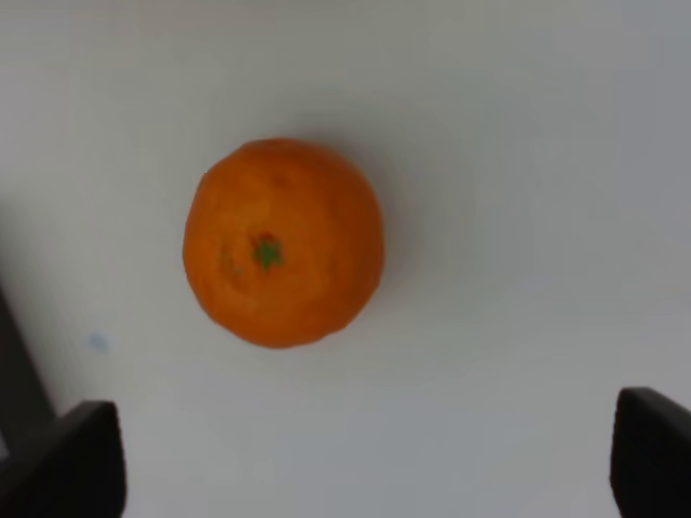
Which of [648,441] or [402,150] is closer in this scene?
[648,441]

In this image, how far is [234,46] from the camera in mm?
271

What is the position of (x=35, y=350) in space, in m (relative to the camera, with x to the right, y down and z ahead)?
(-0.132, 0.037, 0.282)

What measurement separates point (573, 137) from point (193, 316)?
0.173 meters

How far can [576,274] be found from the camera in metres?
0.267

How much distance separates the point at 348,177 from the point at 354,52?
7.0cm

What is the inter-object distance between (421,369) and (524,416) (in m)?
0.046

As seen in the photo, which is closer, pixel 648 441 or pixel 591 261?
pixel 648 441

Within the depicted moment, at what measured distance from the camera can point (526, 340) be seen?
0.883 ft

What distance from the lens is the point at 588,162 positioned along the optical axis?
26.4cm

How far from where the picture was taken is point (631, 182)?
0.865 ft

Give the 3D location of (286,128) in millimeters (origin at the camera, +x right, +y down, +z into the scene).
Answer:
(-24, -56, 271)

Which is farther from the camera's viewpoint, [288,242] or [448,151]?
[448,151]

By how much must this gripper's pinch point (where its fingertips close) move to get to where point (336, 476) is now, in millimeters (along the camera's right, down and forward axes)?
(-8, 59, 157)

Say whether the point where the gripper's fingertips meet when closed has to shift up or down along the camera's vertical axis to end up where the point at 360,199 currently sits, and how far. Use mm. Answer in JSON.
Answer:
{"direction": "up", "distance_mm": 53}

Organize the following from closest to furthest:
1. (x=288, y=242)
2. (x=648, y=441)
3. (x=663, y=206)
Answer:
1. (x=648, y=441)
2. (x=288, y=242)
3. (x=663, y=206)

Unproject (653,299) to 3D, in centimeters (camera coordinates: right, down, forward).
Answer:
(12.5, 1.4, 26.5)

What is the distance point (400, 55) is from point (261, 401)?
15.5 centimetres

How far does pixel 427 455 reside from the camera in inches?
10.79

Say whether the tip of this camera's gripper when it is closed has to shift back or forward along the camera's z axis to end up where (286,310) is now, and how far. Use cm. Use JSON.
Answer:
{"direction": "forward", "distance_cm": 9.6}

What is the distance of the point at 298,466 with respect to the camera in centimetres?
27.8

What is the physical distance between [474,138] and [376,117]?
4.1cm

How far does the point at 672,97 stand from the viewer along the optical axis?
0.261m

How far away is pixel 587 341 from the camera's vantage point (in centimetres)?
26.8

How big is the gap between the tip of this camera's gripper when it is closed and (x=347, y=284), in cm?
9.9

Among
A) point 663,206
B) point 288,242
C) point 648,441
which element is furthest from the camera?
point 663,206

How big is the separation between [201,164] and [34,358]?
111 mm
